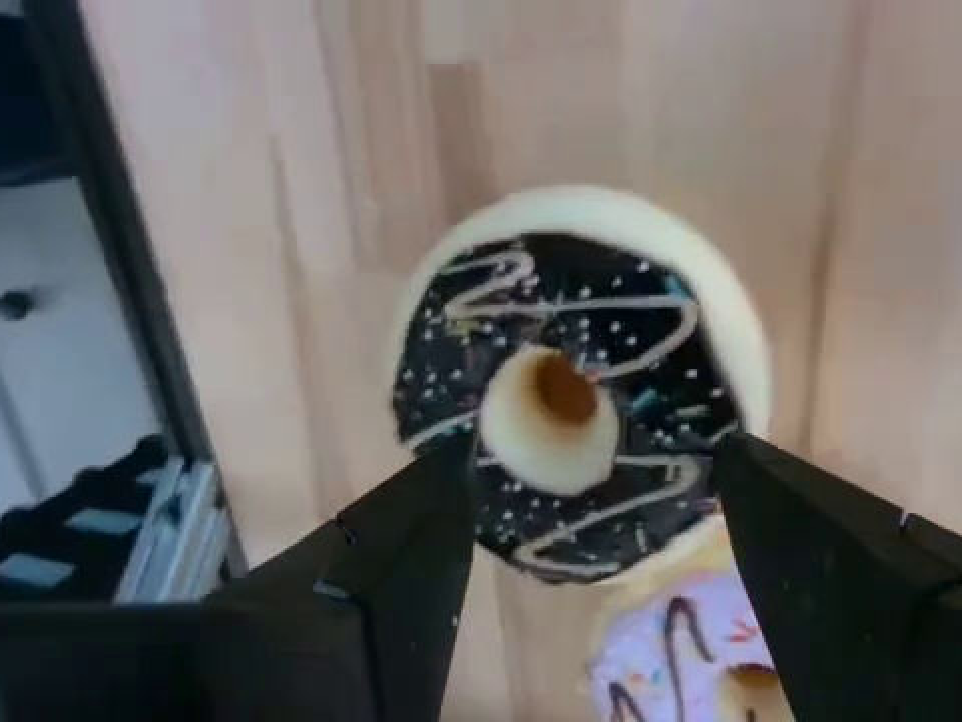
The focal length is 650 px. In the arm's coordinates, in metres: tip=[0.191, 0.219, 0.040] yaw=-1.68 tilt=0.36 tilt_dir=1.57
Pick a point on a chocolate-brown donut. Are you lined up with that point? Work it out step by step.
Chocolate-brown donut: pixel (564, 402)
Going straight down, the gripper lands at: (622, 449)
Gap right in the image ≈ -0.012 m
Gap up in the image ≈ 0.005 m
Image right, in the arm's axes = (cos(yaw), sin(yaw)) = (cos(-1.68), sin(-1.68)) = (-0.109, -0.994)
Image up, in the arm's axes = (-sin(yaw), cos(yaw)) = (0.994, -0.109)
Move = gap right × image right + gap up × image up = -0.012 × (-0.109, -0.994) + 0.005 × (0.994, -0.109) = (0.006, 0.011) m
Goal = tip + move = (0.191, 0.219) + (0.006, 0.011) = (0.197, 0.230) m
Length of the move = √(0.006² + 0.011²) = 0.013 m
Lined up (within 0.02 m)? 0.013 < 0.02, so yes
